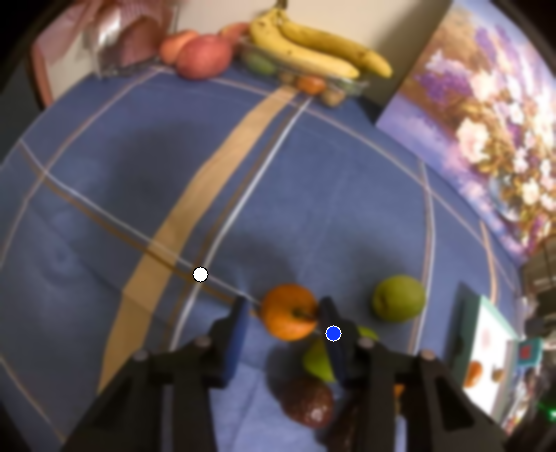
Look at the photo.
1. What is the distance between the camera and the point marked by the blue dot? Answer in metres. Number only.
0.087
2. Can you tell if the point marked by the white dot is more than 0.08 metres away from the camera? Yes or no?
Yes.
